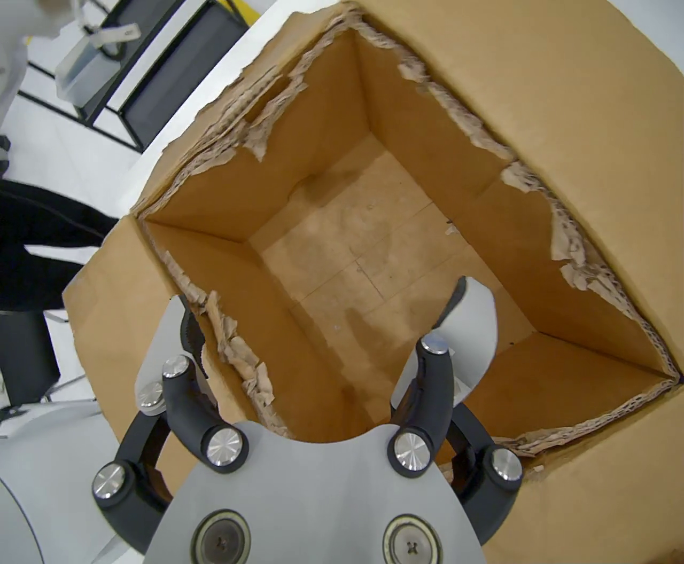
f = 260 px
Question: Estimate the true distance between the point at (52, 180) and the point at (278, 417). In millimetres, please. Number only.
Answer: 2212

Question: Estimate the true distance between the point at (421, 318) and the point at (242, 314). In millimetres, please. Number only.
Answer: 196

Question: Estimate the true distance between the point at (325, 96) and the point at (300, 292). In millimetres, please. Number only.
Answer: 215

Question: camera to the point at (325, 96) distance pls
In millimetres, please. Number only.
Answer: 208

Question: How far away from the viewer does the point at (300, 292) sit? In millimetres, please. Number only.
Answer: 333

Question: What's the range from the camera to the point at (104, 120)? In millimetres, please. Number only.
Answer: 1319

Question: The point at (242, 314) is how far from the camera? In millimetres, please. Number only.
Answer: 239

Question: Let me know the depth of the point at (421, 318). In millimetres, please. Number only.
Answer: 294

